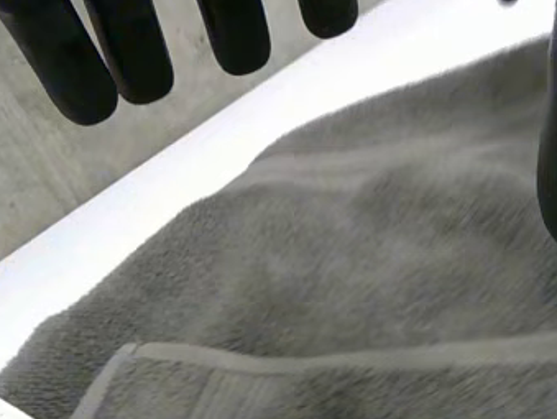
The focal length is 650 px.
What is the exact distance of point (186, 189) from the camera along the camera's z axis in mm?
576

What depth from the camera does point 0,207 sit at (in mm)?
615

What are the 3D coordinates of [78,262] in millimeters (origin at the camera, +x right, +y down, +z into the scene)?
(-165, 43, 540)

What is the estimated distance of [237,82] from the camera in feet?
2.420

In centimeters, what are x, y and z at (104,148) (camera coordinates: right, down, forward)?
(-17.8, -6.3, 66.3)

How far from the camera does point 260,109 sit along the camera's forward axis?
0.680 meters

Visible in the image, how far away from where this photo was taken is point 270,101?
688mm

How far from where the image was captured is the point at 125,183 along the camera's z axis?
2.153ft

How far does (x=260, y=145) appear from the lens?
1.957ft

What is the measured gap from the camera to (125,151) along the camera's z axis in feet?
2.217

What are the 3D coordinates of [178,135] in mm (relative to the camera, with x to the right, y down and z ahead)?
(-109, -81, 705)

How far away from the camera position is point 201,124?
0.716 meters
